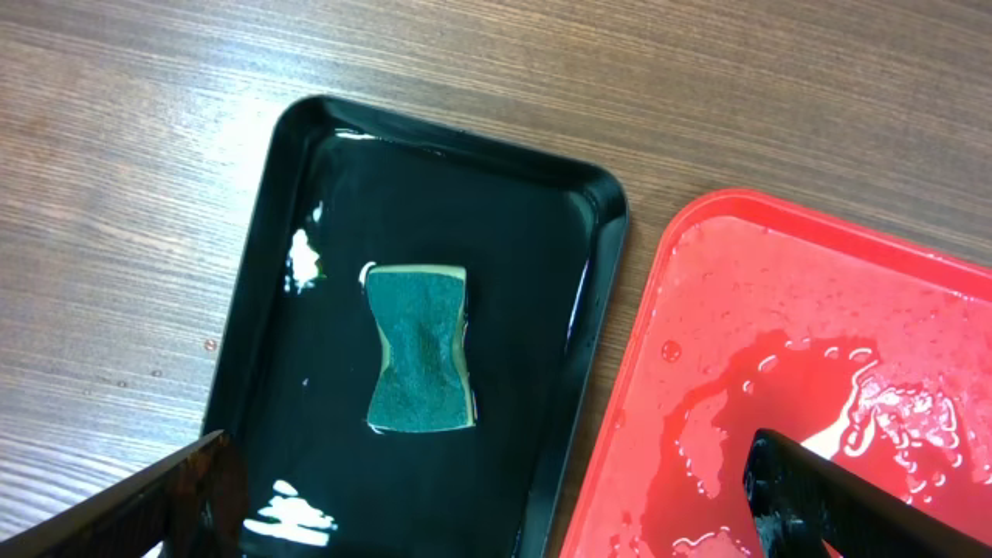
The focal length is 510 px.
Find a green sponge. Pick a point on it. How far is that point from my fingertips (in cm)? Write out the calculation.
Where the fingertips would meet: pixel (492, 458), depth ≈ 9.5 cm
Green sponge: pixel (422, 396), depth ≈ 27.0 cm
Forward = object depth − fingertip depth = 27.0 − 9.5 = 17.5 cm
Right of the fingertips ≈ -3.9 cm
Down from the fingertips ≈ 2.8 cm
Distance = √(forward² + right² + down²) = √(17.5² + (-3.9)² + 2.8²) = 18.1 cm
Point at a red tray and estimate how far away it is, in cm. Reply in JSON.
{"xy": [811, 335], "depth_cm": 30.6}
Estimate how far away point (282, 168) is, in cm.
27.1
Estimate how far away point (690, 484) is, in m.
0.305
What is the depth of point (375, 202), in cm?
29.4
